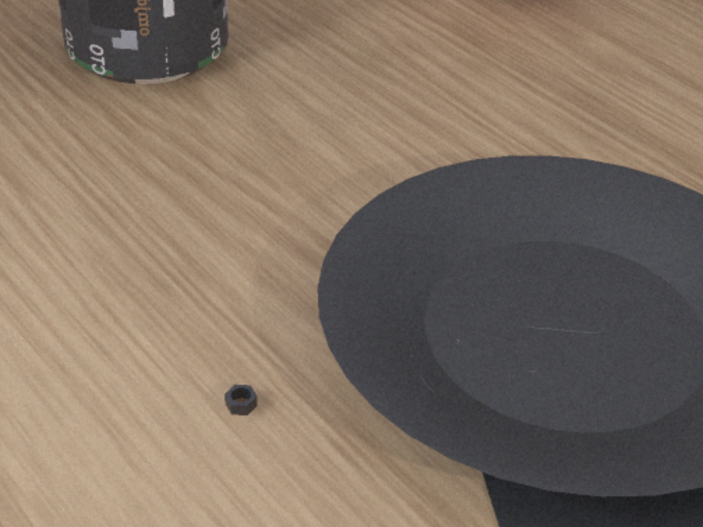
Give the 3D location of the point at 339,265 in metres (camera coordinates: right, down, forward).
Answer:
(-0.004, 0.001, 0.445)

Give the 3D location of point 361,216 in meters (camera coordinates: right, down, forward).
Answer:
(0.004, -0.018, 0.467)

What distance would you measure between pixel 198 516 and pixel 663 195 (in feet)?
0.751

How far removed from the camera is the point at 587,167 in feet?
1.634

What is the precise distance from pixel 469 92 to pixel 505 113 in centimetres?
2.3

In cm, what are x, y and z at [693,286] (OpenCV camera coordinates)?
(12.9, 0.9, 45.9)

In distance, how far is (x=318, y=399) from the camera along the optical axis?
16.46 inches

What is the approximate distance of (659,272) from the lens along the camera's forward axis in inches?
18.42

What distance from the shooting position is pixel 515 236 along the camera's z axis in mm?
481

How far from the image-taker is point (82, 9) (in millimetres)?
549

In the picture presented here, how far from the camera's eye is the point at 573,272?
467mm

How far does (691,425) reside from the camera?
0.400m

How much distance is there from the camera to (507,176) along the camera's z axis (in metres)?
0.495

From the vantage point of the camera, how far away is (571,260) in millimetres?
473
